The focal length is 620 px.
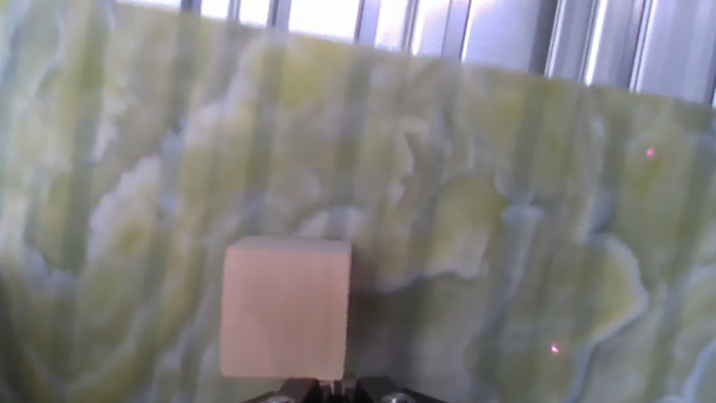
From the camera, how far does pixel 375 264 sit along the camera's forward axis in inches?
11.40

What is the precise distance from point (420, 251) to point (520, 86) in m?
0.088

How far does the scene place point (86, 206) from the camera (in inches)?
11.34

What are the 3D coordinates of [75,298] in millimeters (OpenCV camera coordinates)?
(-133, 46, 291)

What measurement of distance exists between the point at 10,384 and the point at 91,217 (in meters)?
0.090

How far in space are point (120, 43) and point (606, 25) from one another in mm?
219

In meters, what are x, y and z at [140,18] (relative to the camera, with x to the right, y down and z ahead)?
(-0.098, -0.082, 0.282)

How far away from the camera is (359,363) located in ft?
0.960

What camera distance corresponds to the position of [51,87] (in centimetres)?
28.4

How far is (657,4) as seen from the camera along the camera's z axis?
283 mm

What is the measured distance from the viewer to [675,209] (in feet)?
0.943

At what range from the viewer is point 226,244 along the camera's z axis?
0.289 meters

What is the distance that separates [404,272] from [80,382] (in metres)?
0.162

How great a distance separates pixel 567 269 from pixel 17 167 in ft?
0.847

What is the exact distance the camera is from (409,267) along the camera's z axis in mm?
290

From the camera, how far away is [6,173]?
28.7 cm

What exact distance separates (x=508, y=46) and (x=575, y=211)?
3.21 inches

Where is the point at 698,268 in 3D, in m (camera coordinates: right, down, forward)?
(0.156, 0.031, 0.289)
